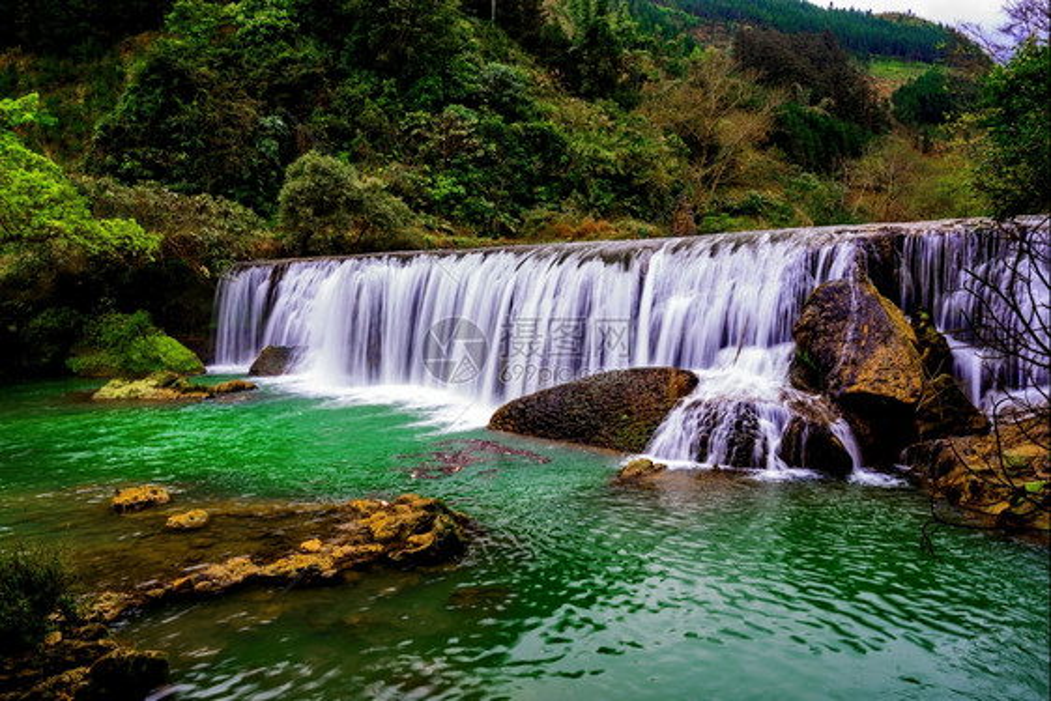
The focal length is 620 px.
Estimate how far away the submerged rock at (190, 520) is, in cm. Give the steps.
Edge pixels: (164, 523), (211, 516)
Physical span: about 40.2 cm
Span in pixels = sqrt((211 - 164)^2 + (523 - 516)^2) = 48 px
Distance = focal length * physical span / span in pixels = 620 * 40.2 / 48 = 519.2 cm
